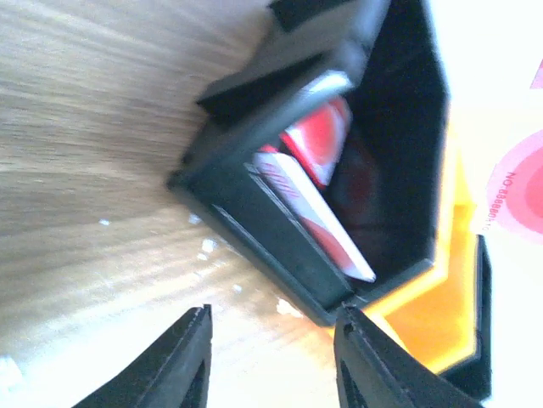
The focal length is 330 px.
Input: Estimate depth: the spot at pixel (383, 195). (in inches)
Output: 8 inches.
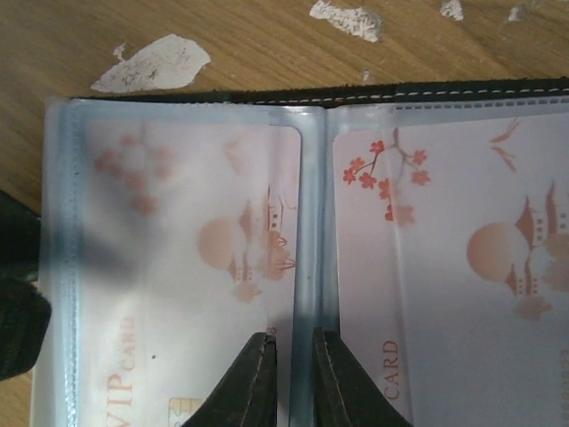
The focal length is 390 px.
Input: Estimate depth: the spot at pixel (409, 261). (in inches)
Output: 3 inches.
